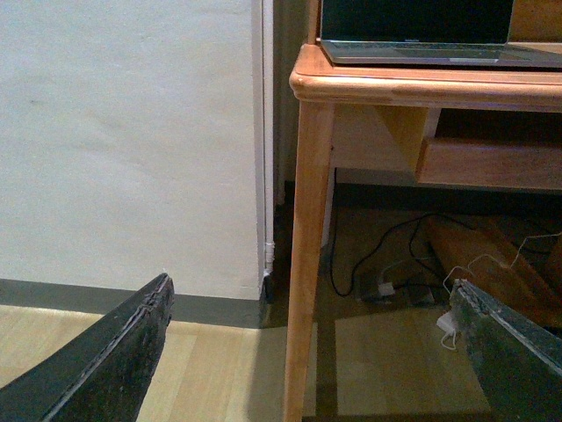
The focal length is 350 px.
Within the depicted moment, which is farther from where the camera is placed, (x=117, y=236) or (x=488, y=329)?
(x=117, y=236)

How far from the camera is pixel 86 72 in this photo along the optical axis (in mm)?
646

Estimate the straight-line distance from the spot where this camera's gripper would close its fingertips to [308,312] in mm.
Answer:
457

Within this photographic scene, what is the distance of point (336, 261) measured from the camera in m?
1.260

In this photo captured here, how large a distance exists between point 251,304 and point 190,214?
12.17 inches

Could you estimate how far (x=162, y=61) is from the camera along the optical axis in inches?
24.70

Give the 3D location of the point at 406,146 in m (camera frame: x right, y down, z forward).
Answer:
(0.150, -0.083, 0.418)

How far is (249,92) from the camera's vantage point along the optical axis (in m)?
0.652

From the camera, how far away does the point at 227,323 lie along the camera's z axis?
992 mm

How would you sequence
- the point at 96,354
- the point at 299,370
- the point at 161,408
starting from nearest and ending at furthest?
1. the point at 96,354
2. the point at 299,370
3. the point at 161,408

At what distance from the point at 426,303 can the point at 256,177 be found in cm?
69.8

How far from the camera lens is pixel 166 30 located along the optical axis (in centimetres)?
59.8

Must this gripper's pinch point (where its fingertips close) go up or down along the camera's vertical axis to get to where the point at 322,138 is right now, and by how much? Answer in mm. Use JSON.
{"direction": "up", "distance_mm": 106}

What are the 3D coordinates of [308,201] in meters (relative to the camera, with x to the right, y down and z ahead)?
(0.034, -0.017, 0.429)

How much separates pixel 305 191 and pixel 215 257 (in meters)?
0.501

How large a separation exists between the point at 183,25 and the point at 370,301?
2.924ft

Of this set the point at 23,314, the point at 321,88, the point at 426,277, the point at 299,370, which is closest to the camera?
the point at 321,88

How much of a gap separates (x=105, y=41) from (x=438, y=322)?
3.472 ft

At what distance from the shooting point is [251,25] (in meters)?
0.590

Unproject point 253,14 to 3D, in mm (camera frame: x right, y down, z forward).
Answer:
(-46, -337, 583)

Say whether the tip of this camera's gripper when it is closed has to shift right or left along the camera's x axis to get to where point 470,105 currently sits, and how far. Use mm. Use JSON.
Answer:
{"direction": "right", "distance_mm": 173}

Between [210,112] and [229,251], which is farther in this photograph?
[229,251]

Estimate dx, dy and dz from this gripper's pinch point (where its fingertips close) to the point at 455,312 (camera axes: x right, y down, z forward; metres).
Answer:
(0.042, 0.007, -0.001)

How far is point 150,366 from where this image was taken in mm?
88

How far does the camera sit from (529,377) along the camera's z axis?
7.4cm

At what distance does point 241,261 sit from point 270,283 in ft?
0.561

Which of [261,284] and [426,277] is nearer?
[261,284]
